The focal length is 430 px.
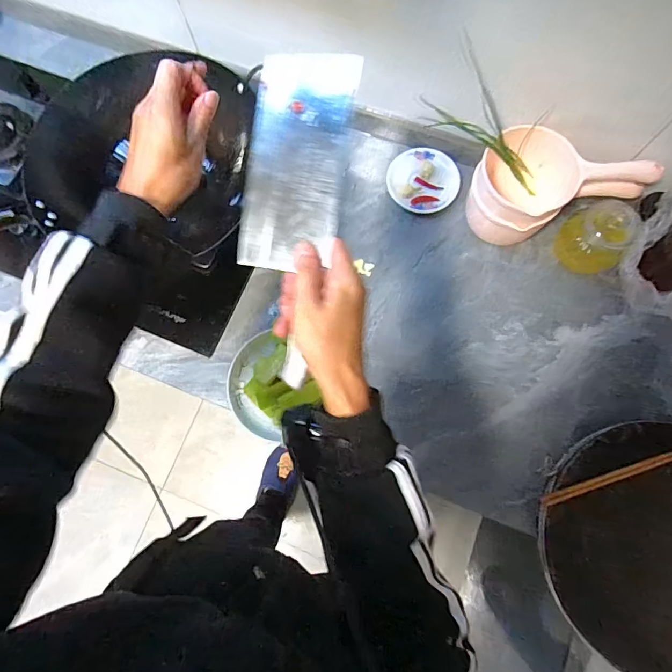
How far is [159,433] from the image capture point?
1.41m

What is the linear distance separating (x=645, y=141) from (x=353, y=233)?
44.3cm

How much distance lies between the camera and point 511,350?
2.316ft

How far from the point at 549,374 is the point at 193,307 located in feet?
2.00

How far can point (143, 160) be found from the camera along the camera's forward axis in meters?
0.38

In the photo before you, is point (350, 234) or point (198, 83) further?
point (350, 234)

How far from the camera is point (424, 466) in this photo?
69.3 cm

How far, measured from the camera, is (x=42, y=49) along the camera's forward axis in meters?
0.90

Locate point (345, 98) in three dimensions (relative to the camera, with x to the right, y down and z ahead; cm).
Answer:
(0.8, -20.3, 36.3)

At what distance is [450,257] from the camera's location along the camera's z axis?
2.455 ft

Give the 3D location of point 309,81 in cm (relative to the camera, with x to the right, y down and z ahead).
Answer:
(-2.3, -22.1, 36.9)

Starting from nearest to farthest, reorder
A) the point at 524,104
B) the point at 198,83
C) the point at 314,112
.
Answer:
the point at 314,112
the point at 198,83
the point at 524,104

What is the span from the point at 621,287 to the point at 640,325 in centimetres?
6.7

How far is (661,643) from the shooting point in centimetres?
63.3

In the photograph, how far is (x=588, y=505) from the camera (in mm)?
747

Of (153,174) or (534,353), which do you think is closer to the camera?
(153,174)

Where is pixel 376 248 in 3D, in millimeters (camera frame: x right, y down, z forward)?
(72, -156, 760)

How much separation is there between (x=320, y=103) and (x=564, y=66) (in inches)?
16.18

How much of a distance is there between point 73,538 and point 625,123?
1.62 metres

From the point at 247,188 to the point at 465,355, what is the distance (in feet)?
1.53

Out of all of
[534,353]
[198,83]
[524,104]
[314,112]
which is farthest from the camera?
[534,353]

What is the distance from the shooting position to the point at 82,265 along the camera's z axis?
0.33 meters

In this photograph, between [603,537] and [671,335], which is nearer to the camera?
[671,335]
